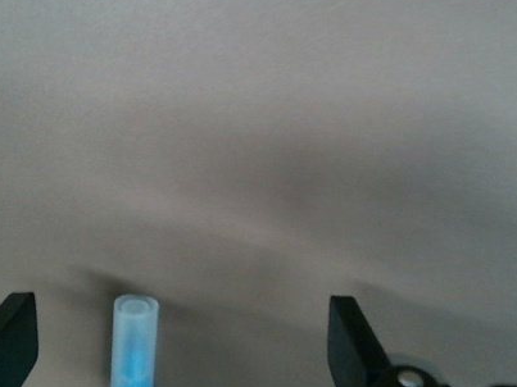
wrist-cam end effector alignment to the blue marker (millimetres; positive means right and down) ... [-20, 24]
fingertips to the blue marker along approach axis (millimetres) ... 6
